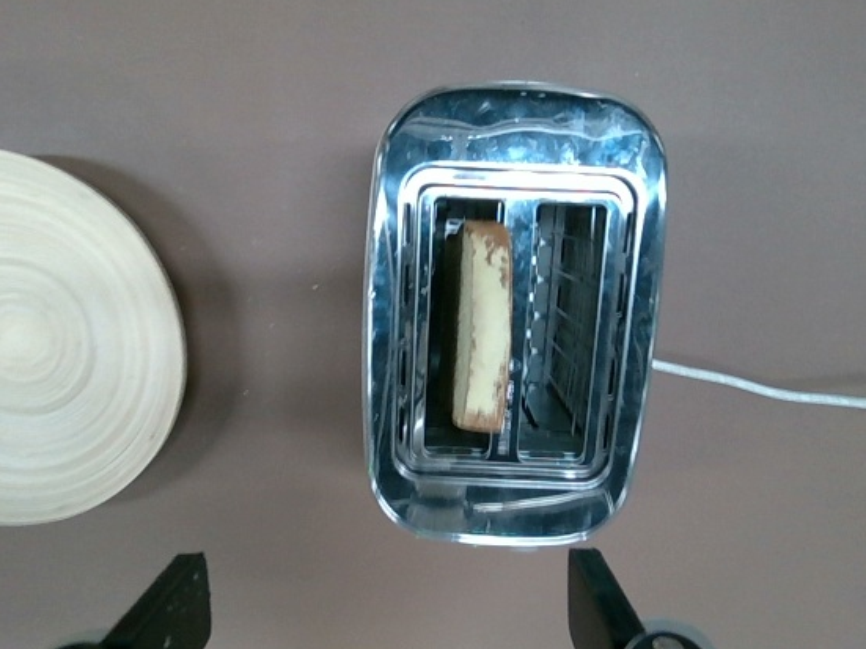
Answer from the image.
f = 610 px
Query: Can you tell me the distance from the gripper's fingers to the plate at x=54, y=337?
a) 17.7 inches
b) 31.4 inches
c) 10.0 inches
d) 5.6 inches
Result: a
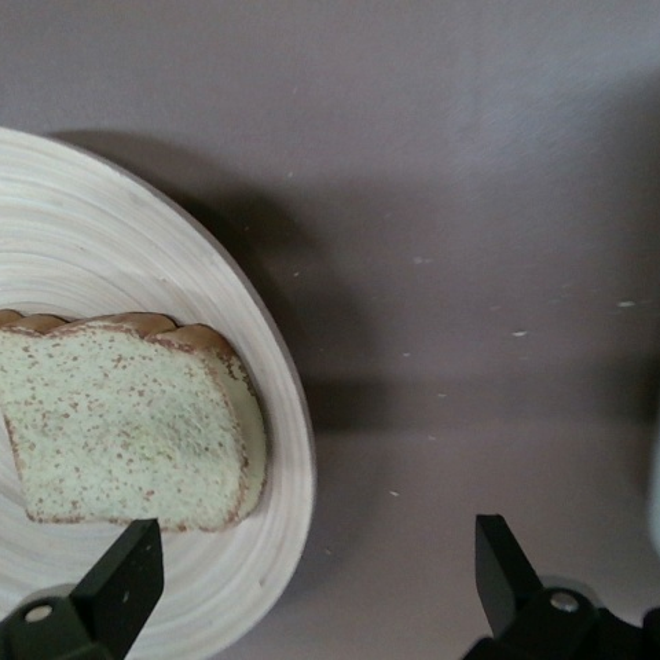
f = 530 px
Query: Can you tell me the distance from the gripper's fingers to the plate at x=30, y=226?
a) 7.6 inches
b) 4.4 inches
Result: a
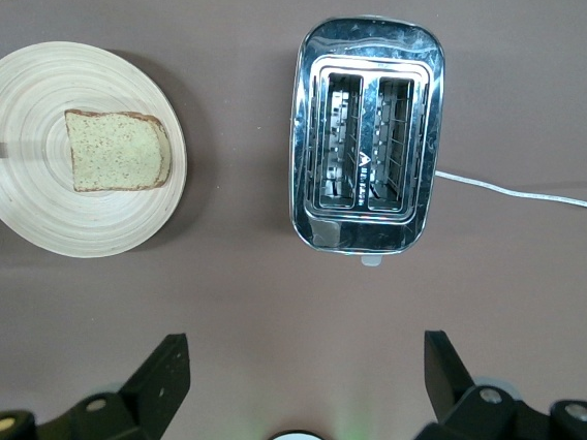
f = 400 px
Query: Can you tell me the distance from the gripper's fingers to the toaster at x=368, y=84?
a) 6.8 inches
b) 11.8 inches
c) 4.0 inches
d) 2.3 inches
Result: b
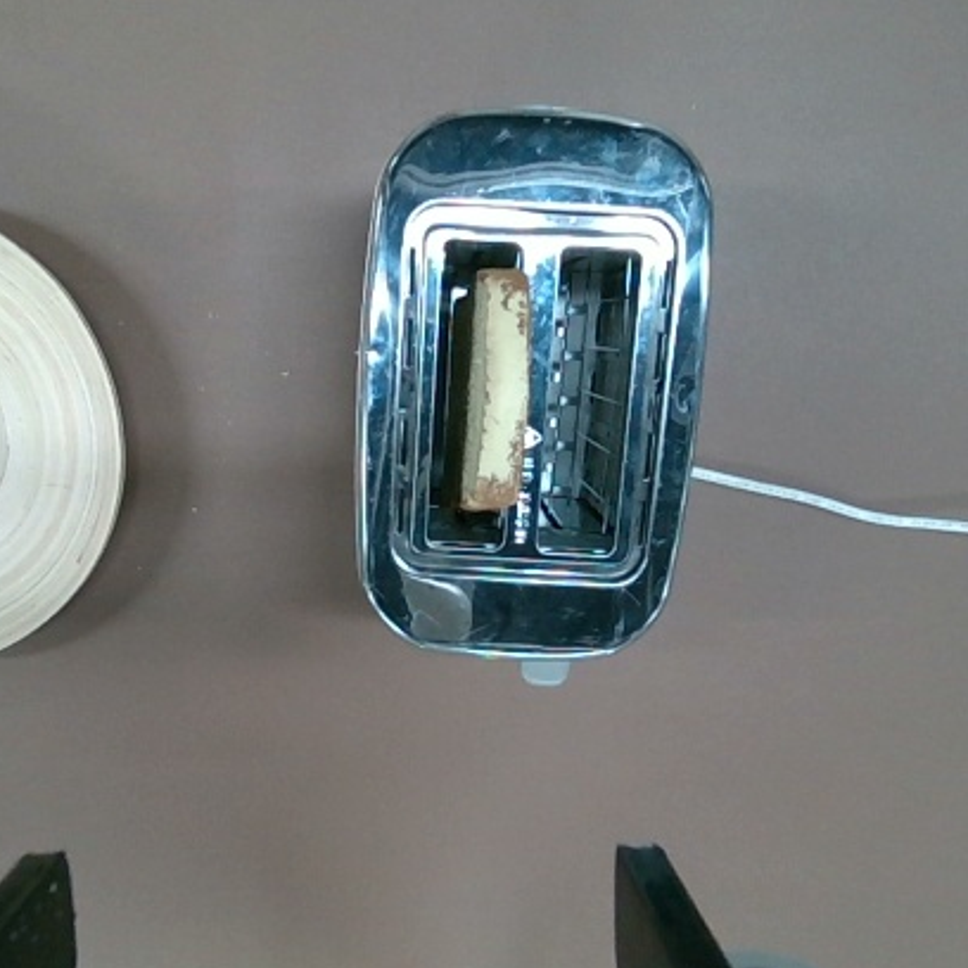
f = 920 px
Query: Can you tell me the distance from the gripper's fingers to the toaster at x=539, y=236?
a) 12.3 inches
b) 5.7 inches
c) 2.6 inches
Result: a
